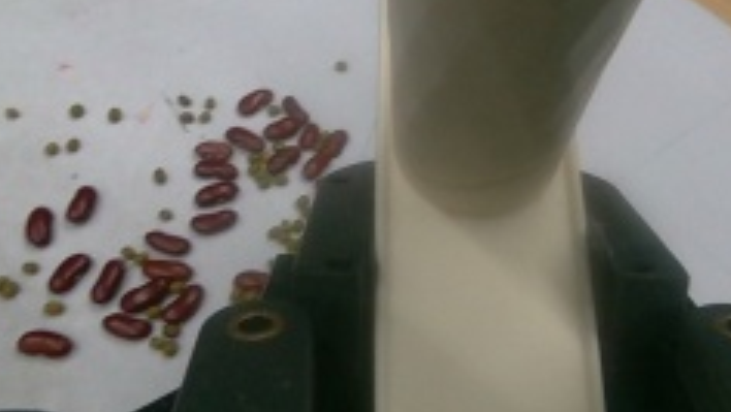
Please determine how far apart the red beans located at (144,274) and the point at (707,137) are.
25.5 cm
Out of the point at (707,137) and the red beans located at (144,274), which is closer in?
The red beans located at (144,274)
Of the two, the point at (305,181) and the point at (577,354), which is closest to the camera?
The point at (577,354)
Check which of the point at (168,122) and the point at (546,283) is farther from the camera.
The point at (168,122)
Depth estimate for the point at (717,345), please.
6.7 cm
